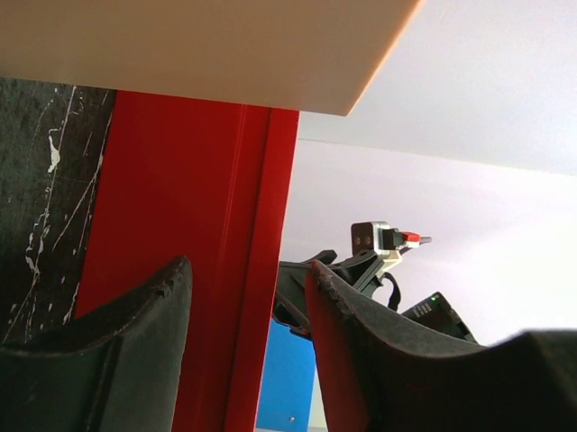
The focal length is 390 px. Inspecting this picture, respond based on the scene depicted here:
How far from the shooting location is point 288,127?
0.521 ft

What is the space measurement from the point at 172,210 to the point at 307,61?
98 mm

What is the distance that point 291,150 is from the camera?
0.16 m

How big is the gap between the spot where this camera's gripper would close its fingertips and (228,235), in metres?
0.01

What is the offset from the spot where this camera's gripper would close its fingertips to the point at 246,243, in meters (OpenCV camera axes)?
(-0.001, -0.008, 0.007)

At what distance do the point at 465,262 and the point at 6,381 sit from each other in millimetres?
940

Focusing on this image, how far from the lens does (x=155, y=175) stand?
0.509 ft

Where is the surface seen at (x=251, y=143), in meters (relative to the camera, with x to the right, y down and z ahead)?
(-0.015, -0.029, 0.158)

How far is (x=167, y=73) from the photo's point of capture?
0.269 ft

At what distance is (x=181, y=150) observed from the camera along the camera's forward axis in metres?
0.16

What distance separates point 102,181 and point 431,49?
21.26 inches

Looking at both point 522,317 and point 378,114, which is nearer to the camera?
point 378,114

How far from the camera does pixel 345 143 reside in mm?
929

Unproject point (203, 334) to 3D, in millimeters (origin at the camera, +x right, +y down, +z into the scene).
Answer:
(-33, 46, 150)

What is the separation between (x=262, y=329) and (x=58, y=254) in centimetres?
8.1

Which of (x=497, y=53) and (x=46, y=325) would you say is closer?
(x=46, y=325)

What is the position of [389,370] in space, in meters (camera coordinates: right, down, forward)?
(0.015, 0.023, 0.058)

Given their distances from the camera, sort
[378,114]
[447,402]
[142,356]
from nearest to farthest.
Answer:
1. [447,402]
2. [142,356]
3. [378,114]

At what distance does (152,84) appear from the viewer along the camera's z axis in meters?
0.09

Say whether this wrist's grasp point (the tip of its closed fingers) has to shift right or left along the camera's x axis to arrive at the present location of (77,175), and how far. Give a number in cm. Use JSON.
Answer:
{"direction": "left", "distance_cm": 6.1}

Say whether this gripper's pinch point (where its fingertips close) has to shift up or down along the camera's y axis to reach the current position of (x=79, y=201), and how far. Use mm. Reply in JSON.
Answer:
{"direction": "up", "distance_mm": 25}

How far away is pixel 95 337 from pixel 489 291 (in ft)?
3.06

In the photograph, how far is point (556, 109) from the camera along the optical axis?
2.197ft

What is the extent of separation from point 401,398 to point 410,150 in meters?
0.91

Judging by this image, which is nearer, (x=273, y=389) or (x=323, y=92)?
(x=323, y=92)

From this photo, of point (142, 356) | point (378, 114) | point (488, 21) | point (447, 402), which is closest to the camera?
point (447, 402)

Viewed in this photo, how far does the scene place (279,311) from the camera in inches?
15.69
